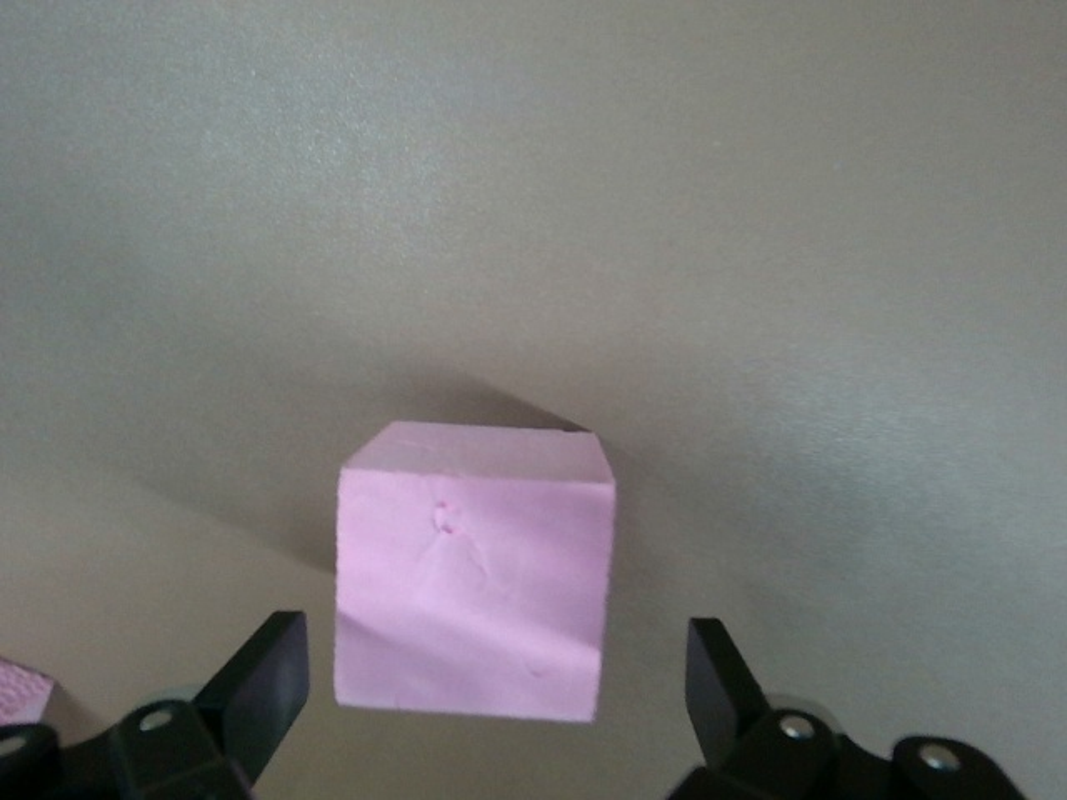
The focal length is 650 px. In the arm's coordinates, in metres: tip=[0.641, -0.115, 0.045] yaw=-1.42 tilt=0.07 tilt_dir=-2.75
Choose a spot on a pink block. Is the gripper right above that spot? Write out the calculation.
Pink block: at (475, 529)
Going straight down, the gripper lands at: (498, 651)
Offset right in the image ~ -0.003 m
Offset up in the image ~ 0.036 m
Image right, in the arm's axes = (cos(yaw), sin(yaw)) = (cos(-1.42), sin(-1.42)) = (0.150, -0.989)
Image up, in the arm's axes = (-sin(yaw), cos(yaw)) = (0.989, 0.150)
Move = offset right * image right + offset up * image up = -0.003 * (0.150, -0.989) + 0.036 * (0.989, 0.150) = (0.035, 0.008) m
New position = tip + move = (0.641, -0.115) + (0.035, 0.008) = (0.676, -0.107) m
Length of the move = sqrt(0.035**2 + 0.008**2) = 0.036 m
Lined up (within 0.02 m)? 0.036 >= 0.02, so no
